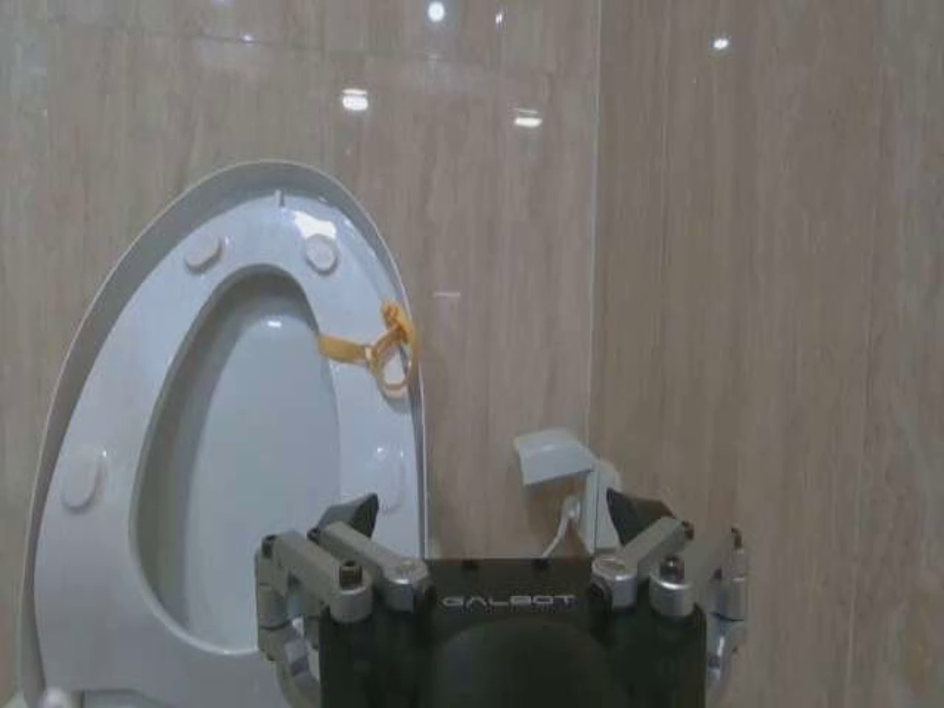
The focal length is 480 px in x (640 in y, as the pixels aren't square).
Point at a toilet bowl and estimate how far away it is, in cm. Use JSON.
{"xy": [204, 428], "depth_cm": 54.0}
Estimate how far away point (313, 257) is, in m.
0.540
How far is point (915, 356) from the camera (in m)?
0.273
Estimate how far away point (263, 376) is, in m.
0.558
